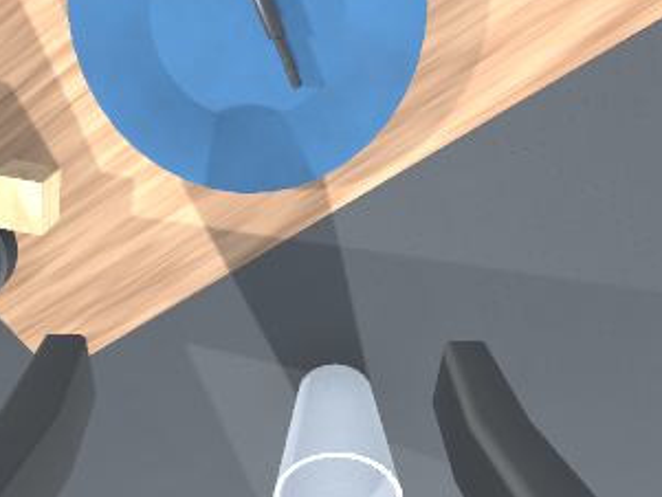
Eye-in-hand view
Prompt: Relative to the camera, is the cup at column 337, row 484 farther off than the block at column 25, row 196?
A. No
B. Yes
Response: B

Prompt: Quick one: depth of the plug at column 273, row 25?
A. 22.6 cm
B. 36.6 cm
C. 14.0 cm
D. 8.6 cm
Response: B

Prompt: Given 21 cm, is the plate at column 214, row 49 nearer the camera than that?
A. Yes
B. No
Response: B

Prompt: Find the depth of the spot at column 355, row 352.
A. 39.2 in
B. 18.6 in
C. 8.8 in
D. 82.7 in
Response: B

